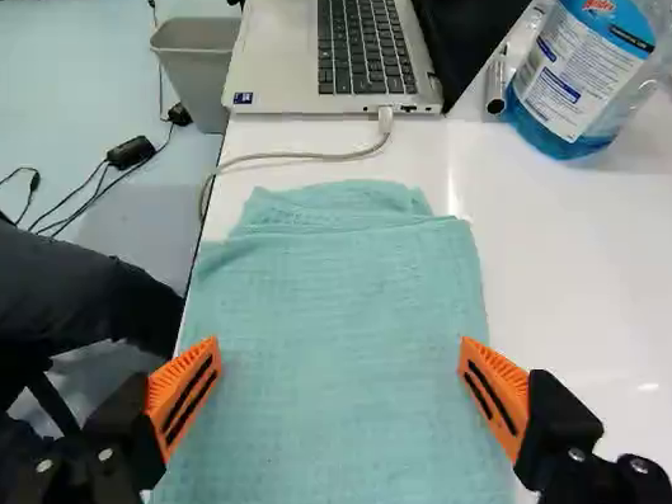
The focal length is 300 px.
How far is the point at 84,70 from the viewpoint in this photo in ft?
5.824

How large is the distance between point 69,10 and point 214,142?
6.260 ft

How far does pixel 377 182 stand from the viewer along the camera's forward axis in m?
0.272

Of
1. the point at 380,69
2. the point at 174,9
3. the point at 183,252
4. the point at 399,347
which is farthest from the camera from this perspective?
the point at 174,9

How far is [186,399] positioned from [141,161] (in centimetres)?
155.4

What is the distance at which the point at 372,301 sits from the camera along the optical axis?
0.211m

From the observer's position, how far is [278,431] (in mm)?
164

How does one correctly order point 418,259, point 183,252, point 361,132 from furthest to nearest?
1. point 183,252
2. point 361,132
3. point 418,259

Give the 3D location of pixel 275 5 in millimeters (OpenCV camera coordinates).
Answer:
(-79, -319, 418)

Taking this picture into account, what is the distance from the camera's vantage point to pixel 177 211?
4.085 ft

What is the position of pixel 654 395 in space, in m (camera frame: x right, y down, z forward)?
(0.203, 0.091, 0.182)

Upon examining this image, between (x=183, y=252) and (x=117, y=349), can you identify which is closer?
(x=117, y=349)

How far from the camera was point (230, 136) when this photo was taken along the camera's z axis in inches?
11.86

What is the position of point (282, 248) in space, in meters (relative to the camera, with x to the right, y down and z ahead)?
(-0.041, -0.002, 0.232)

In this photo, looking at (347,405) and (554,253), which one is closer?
(347,405)

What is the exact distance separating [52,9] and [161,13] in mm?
858

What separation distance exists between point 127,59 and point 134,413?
93.64 inches

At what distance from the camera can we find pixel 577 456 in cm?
9.6

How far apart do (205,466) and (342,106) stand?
315mm

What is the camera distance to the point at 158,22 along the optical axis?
6.769ft

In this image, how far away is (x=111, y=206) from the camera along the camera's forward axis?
1.259 meters

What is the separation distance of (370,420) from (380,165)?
212mm

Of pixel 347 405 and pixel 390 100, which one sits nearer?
pixel 347 405
